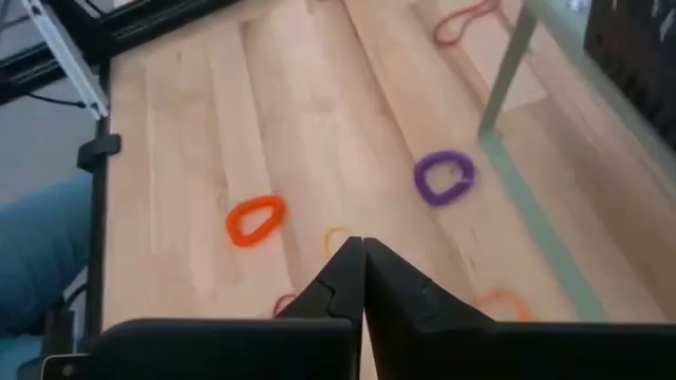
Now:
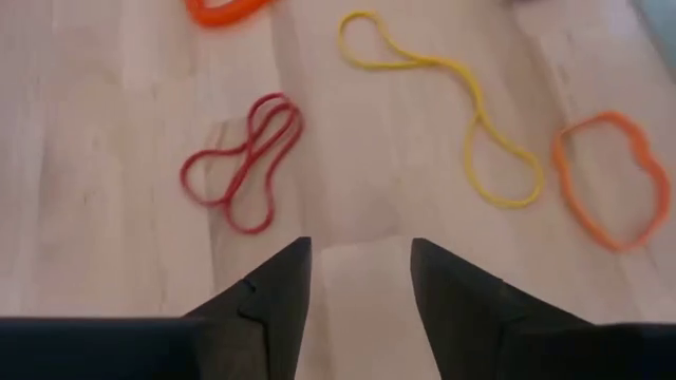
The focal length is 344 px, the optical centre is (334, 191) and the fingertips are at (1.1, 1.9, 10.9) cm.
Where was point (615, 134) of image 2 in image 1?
[507, 306]
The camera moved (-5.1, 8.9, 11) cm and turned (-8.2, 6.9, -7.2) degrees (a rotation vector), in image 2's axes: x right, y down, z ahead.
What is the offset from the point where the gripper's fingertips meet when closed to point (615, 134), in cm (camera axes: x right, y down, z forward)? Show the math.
Match in image 1: (507, 306)
Lens distortion: small
With the camera's turn undone = (507, 306) rotated by (8.2, -6.9, 7.2) degrees = (441, 266)
Shift in x = 441 - 615 = -174 px
Pixels from centre = 441 - 334 = 107 px
Depth = (focal length · move right - pixels from centre · move ahead) / shift = (344 · (-5.1) - 107 · 11) / (-174) = (-1754.4 - 1177) / (-174) = -2931.4 / (-174) = 16.8 cm
Right of the camera ≈ 13.9 cm
Down from the camera ≈ -2.8 cm
From the fingertips = (right, down, depth) - fingertips = (13.9, -2.8, 16.8) - (1.1, 1.9, 10.9) = (12.8, -4.7, 5.9) cm
Is that point where the fingertips would close? no
